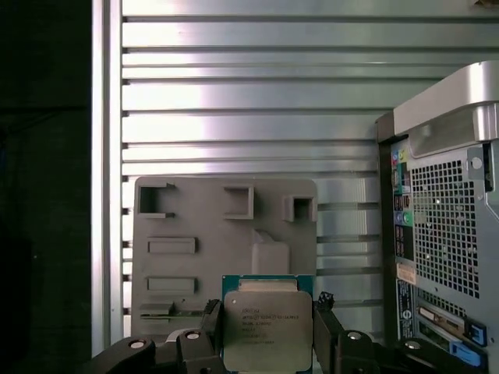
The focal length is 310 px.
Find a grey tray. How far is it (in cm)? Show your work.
Pixel: (203, 226)
Edges: (131, 256), (315, 260)
Apparent size = sqrt((315 - 131)^2 + (260 - 256)^2) = 184 px
Real size: about 21.9 cm
Distance from the camera = focal length * real size / apparent size = 310 * 21.9 / 184 = 36.9 cm
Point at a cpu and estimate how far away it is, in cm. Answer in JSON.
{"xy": [267, 333], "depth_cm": 14.7}
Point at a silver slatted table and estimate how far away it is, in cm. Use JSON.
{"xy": [234, 77], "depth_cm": 38.3}
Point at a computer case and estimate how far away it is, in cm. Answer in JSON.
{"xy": [444, 233], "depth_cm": 27.8}
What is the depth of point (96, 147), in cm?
37.4
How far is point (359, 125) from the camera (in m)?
0.385
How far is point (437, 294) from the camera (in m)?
0.286
